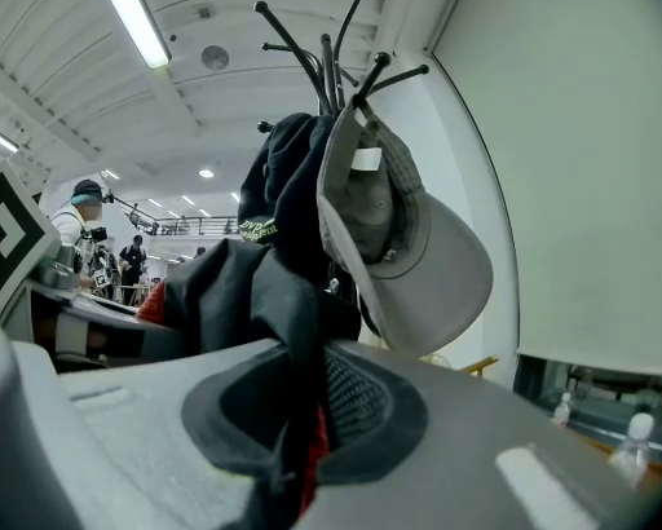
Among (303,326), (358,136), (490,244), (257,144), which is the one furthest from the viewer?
(257,144)

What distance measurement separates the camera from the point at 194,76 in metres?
1.011

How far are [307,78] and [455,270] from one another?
81.22 inches

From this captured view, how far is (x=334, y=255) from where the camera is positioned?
0.190 metres

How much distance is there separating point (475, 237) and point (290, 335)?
0.175 metres

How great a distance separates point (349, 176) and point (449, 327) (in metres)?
0.174

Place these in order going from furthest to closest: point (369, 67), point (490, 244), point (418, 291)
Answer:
point (369, 67) → point (490, 244) → point (418, 291)

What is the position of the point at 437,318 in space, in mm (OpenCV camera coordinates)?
(89, 46, 155)

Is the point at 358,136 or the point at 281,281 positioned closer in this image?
the point at 281,281

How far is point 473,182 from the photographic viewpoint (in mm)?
711

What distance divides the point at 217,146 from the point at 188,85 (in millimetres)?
739

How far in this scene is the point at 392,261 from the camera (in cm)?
20.9

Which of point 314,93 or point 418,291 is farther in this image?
point 314,93

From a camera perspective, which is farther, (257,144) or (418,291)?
(257,144)

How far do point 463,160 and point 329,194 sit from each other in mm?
900

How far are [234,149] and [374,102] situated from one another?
1.569 metres

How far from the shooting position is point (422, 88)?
798 millimetres

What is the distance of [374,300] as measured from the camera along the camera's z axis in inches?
4.70

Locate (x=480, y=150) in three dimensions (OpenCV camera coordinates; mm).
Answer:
(736, -519, 728)

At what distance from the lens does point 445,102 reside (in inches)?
29.83

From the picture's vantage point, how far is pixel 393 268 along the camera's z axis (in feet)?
0.661

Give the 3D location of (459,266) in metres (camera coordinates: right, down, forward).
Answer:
(0.116, 0.004, 0.163)

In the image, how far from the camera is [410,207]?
0.216 metres
